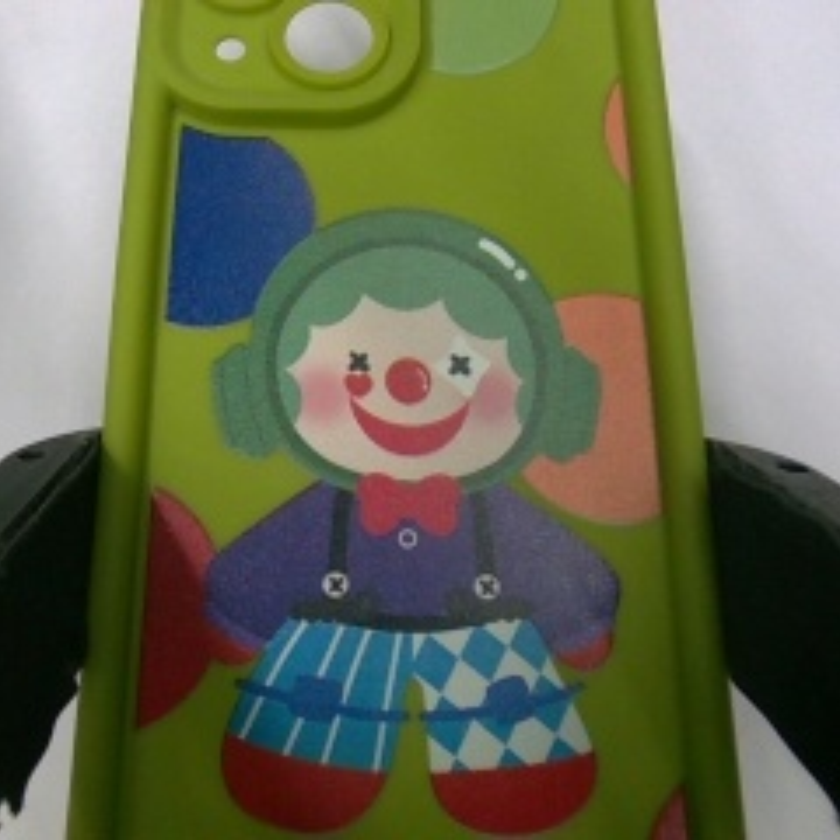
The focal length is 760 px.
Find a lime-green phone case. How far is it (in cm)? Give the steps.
Position in the image: (407, 656)
Opposite edges: (106, 420), (698, 420)
Size in pixels = 698 - 106 = 592 px
Real size: about 6.4 cm
Distance = focal length * real size / size in pixels = 760 * 6.4 / 592 = 8.2 cm
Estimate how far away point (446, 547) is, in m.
0.079
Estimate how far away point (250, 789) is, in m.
0.073
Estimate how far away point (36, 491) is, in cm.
7.2
